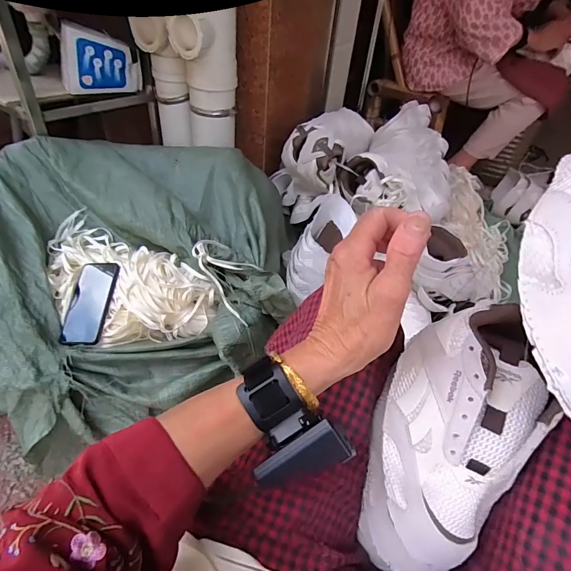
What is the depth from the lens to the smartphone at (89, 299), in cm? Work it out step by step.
Opposite edges: (101, 263), (77, 345)
True size across the line of sight ≈ 15.9 cm
Size in pixels = √((101 - 77)² + (345 - 263)²) = 85 px
Focal length ≈ 370 px
Depth = focal length × true size / size in pixels = 370 × 15.9 / 85 = 69.2 cm
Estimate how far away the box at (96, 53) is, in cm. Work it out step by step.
Opposite edges: (60, 60), (139, 60)
True size across the line of sight ≈ 19.3 cm
Size in pixels = 139 - 60 = 79 px
Depth = focal length × true size / size in pixels = 370 × 19.3 / 79 = 90.4 cm
